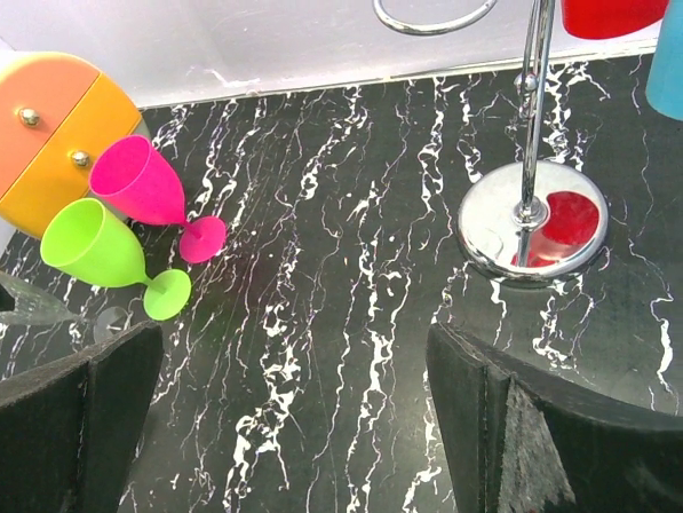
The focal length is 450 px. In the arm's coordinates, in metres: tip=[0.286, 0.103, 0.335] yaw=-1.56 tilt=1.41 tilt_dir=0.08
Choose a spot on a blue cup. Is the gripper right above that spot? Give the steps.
Blue cup: at (666, 73)
Spot straight below the gripper: (431, 456)
Gap right in the picture ≈ 0.197 m
Gap up in the picture ≈ 0.184 m
Picture right, in the arm's axes = (cos(yaw), sin(yaw)) = (cos(-1.56), sin(-1.56)) = (0.011, -1.000)
Picture up, in the arm's axes = (-sin(yaw), cos(yaw)) = (1.000, 0.011)
Move = gap right * picture right + gap up * picture up = 0.197 * (0.011, -1.000) + 0.184 * (1.000, 0.011) = (0.186, -0.195) m
New position = tip + move = (0.286, 0.103) + (0.186, -0.195) = (0.472, -0.092) m
Length of the move = sqrt(0.186^2 + (-0.195)^2) = 0.269 m
Lined up (within 0.02 m)? 0.269 >= 0.02, so no
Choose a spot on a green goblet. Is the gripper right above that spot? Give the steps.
Green goblet: at (71, 252)
Spot straight below the gripper: (431, 456)
Gap right in the picture ≈ -0.344 m
Gap up in the picture ≈ 0.215 m
Picture right, in the arm's axes = (cos(yaw), sin(yaw)) = (cos(-1.56), sin(-1.56)) = (0.011, -1.000)
Picture up, in the arm's axes = (-sin(yaw), cos(yaw)) = (1.000, 0.011)
Move = gap right * picture right + gap up * picture up = -0.344 * (0.011, -1.000) + 0.215 * (1.000, 0.011) = (0.211, 0.346) m
New position = tip + move = (0.286, 0.103) + (0.211, 0.346) = (0.497, 0.449) m
Length of the move = sqrt(0.211^2 + 0.346^2) = 0.405 m
Lined up (within 0.02 m)? 0.405 >= 0.02, so no
